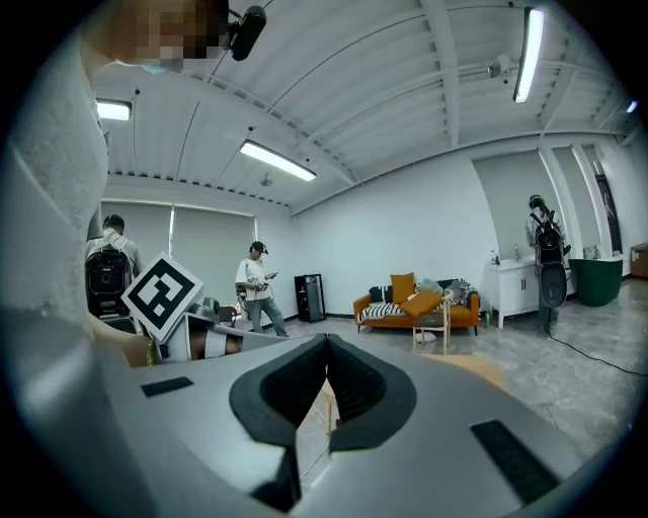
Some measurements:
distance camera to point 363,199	285cm
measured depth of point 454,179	187cm
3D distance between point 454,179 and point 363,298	250cm
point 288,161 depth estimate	176cm
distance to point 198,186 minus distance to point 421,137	40cm
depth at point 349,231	304cm
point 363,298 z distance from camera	247cm
